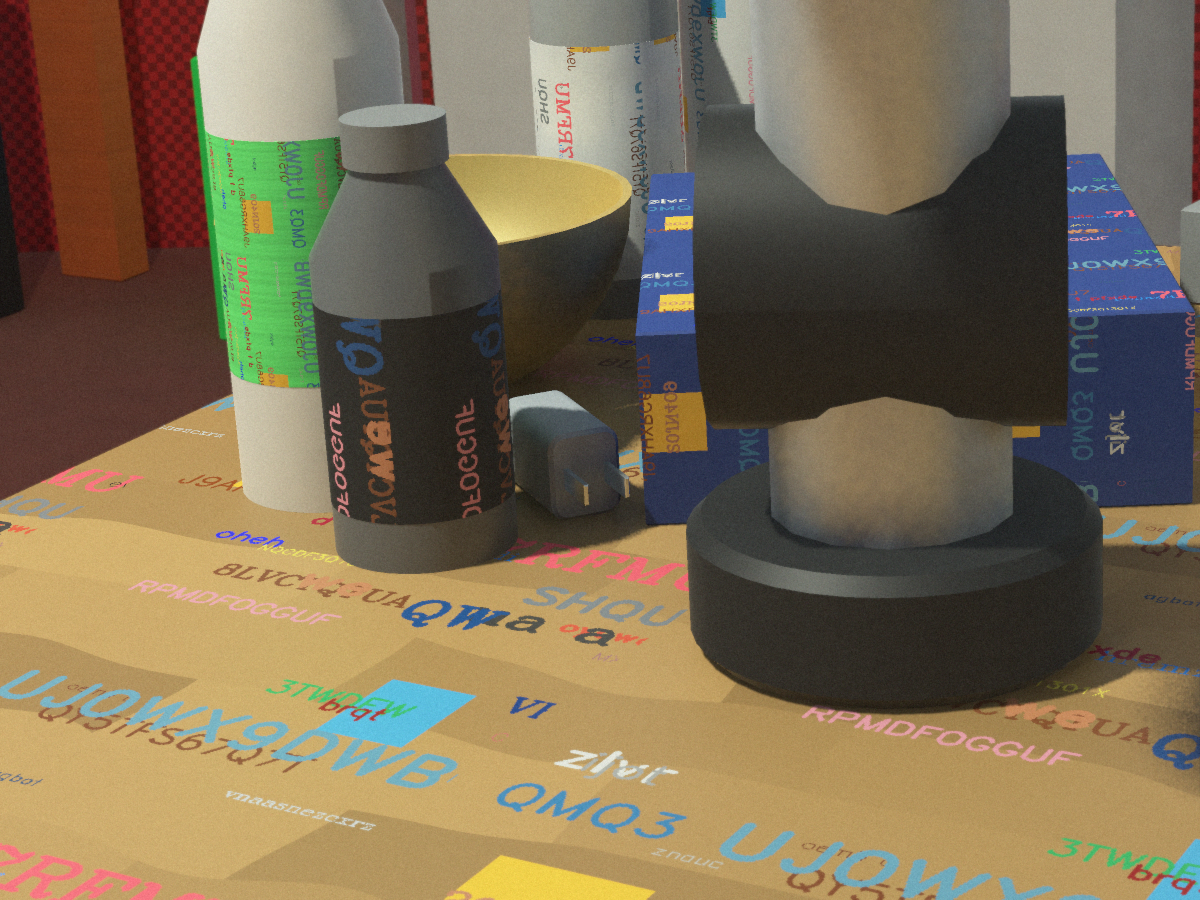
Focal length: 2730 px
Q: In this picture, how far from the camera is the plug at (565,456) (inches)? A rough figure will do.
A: The z-distance from the camera to the plug at (565,456) is 32in.
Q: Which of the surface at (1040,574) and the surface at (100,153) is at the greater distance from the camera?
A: Comparing how far the surface at (1040,574) and the surface at (100,153) are from the camera, the farther is the surface at (100,153).
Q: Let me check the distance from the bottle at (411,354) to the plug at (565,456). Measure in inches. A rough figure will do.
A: The actual distance between the bottle at (411,354) and the plug at (565,456) is close to 3in.
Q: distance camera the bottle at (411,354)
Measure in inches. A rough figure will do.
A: The image puts the bottle at (411,354) at a depth of 30in.
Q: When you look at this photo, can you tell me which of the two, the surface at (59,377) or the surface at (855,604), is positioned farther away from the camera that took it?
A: When the surface at (59,377) and the surface at (855,604) are compared by camera distance, the farther is the surface at (59,377).
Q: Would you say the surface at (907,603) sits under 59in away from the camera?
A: yes
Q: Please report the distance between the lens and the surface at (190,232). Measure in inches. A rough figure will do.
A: The estimated depth of the surface at (190,232) from the camera is 175in.
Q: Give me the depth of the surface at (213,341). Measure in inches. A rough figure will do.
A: The camera depth at the surface at (213,341) is 154in.
